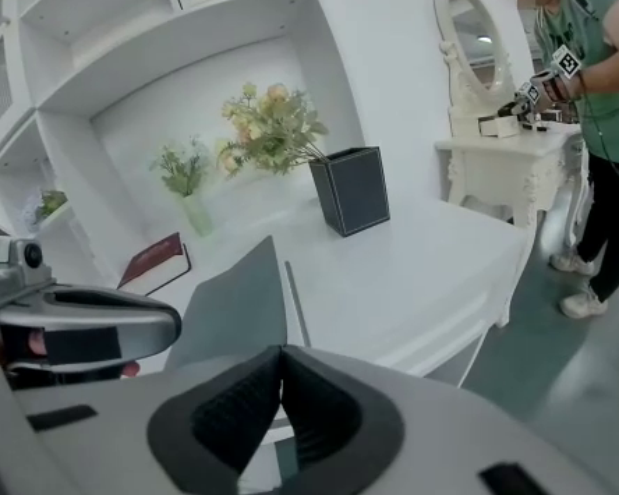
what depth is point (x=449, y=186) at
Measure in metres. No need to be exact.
0.95 metres

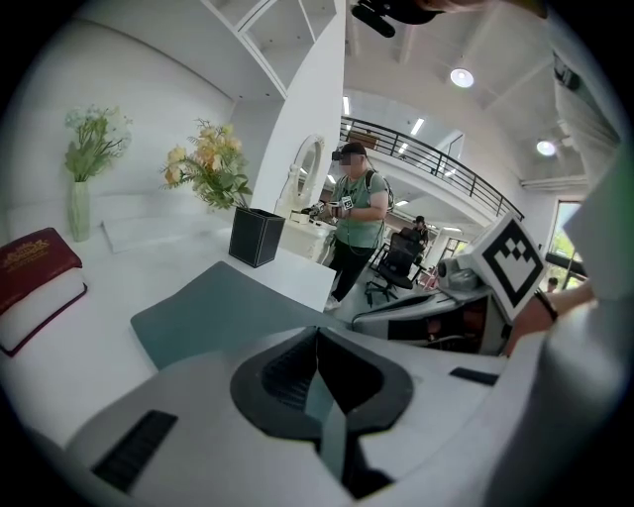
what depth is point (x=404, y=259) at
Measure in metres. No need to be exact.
2.23 metres

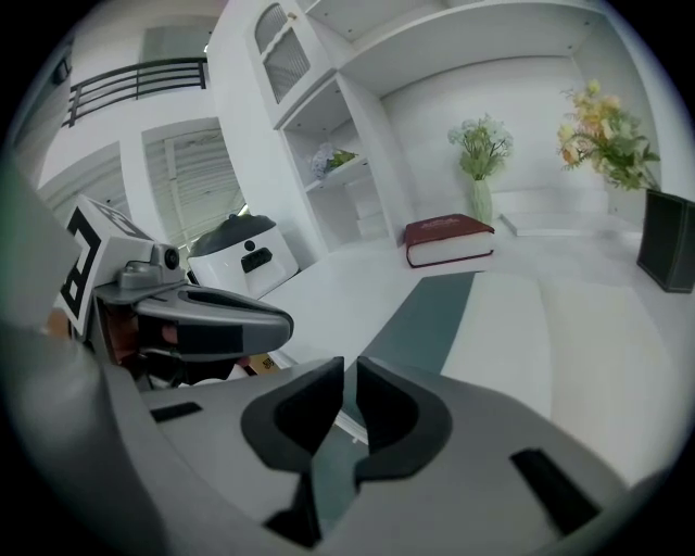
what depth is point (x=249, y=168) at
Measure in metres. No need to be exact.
1.03 metres

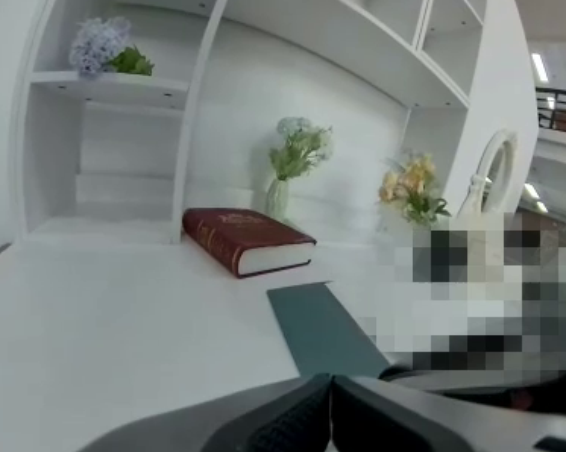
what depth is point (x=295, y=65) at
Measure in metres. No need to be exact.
0.60 metres

